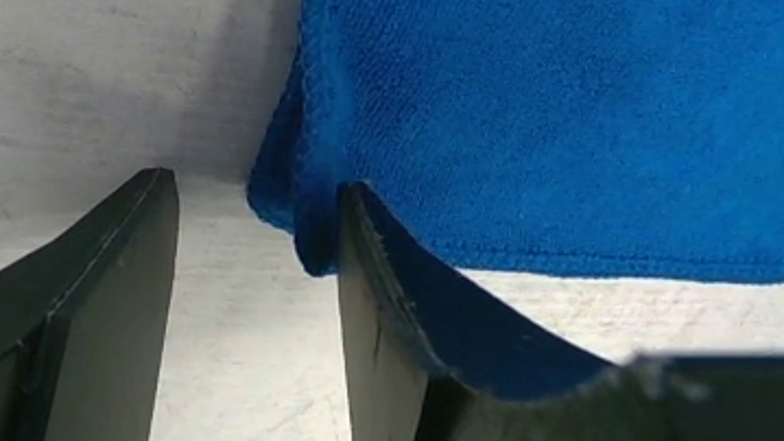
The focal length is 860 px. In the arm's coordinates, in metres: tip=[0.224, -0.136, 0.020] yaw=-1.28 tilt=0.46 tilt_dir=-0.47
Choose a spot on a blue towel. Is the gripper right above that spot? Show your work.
Blue towel: at (643, 20)
Spot straight below the gripper: (242, 172)
Error right in the picture ≈ 0.078 m
Error up in the picture ≈ 0.020 m
Picture right, in the arm's axes = (cos(yaw), sin(yaw)) = (cos(-1.28), sin(-1.28)) = (0.287, -0.958)
Picture up, in the arm's axes = (-sin(yaw), cos(yaw)) = (0.958, 0.287)
Move = error right × picture right + error up × picture up = 0.078 × (0.287, -0.958) + 0.020 × (0.958, 0.287) = (0.042, -0.069) m
Goal = tip + move = (0.224, -0.136) + (0.042, -0.069) = (0.266, -0.205) m
Distance to move = √(0.042² + (-0.069)²) = 0.081 m
Lined up (within 0.02 m)? 0.081 ≥ 0.02, so no
